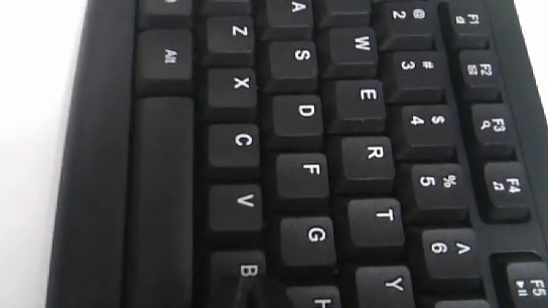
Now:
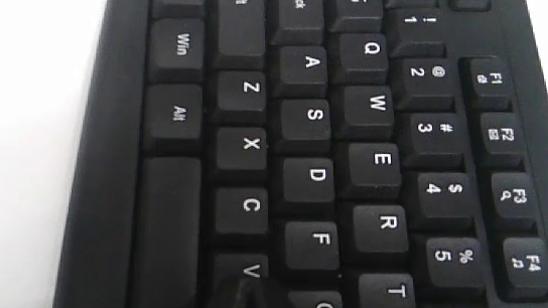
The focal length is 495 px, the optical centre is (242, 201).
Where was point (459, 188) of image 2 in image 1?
[442, 119]
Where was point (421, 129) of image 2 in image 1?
[404, 66]
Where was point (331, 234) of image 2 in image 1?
[321, 164]
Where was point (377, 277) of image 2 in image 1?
[365, 202]
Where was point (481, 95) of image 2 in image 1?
[459, 34]
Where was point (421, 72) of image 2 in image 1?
[403, 15]
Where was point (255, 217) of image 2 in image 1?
[247, 151]
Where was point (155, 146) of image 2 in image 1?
[149, 88]
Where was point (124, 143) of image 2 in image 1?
[117, 86]
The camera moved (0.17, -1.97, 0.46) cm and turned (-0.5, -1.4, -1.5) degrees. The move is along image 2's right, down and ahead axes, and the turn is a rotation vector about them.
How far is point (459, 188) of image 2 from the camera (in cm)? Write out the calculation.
Match in image 1: (442, 119)
Lens distortion: small
Corrected for the turn = (442, 119) rotated by (0.5, 1.4, 1.5) degrees = (459, 119)
Shift in y = 119 - 188 = -69 px
Pixels from centre = 119 - 201 = -82 px
Depth = (focal length × move down - pixels from centre × move ahead) / shift = (495 × (-1.97) - (-82) × 0.46) / (-69) = (-975.15 - (-37.72)) / (-69) = -937.43 / (-69) = 13.6 cm
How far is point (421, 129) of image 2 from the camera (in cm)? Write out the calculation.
Match in image 1: (404, 66)
Lens distortion: small
Corrected for the turn = (404, 66) rotated by (0.5, 1.4, 1.5) degrees = (421, 65)
Shift in y = 65 - 129 = -64 px
Pixels from centre = 65 - 201 = -136 px
Depth = (focal length × move down - pixels from centre × move ahead) / shift = (495 × (-1.97) - (-136) × 0.46) / (-64) = (-975.15 - (-62.56)) / (-64) = -912.59 / (-64) = 14.3 cm
